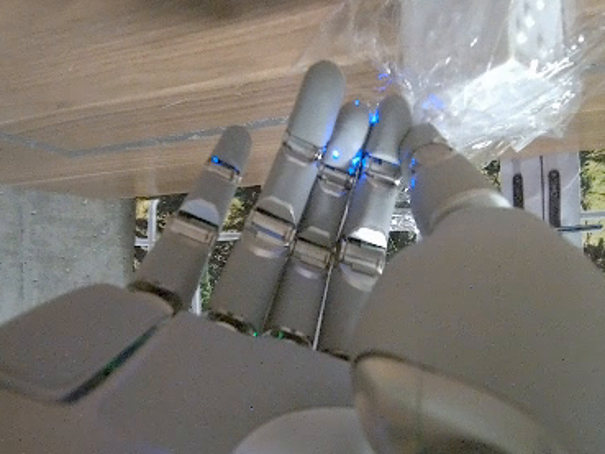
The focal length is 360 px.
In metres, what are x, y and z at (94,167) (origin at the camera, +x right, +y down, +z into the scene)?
(-0.266, -0.069, 0.508)

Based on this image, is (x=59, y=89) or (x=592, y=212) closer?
(x=59, y=89)

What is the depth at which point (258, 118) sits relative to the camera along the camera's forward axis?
344mm

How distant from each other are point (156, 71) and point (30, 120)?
158mm

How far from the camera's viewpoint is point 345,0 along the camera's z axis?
188mm

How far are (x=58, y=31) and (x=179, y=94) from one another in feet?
0.284

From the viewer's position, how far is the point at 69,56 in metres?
0.243

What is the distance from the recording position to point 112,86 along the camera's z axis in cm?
28.2

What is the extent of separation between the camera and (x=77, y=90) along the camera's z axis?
29.0cm

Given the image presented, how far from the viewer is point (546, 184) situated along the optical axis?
0.480m

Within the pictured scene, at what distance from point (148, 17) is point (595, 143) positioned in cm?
50.4

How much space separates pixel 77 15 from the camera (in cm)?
20.6

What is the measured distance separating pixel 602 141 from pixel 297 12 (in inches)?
17.27

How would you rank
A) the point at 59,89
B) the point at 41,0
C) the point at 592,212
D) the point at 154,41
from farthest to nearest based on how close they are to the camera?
the point at 592,212, the point at 59,89, the point at 154,41, the point at 41,0

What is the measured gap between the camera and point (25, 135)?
380 millimetres

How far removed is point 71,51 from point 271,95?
12.8 cm

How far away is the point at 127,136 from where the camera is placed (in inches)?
15.30

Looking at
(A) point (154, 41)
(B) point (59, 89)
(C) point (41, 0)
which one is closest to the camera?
(C) point (41, 0)

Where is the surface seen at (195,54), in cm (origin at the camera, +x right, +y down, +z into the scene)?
(-6.4, -9.8, 24.0)

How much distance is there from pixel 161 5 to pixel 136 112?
147 mm

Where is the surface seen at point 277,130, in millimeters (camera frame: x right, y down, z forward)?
(-22, -88, 375)

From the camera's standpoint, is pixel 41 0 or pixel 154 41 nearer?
pixel 41 0
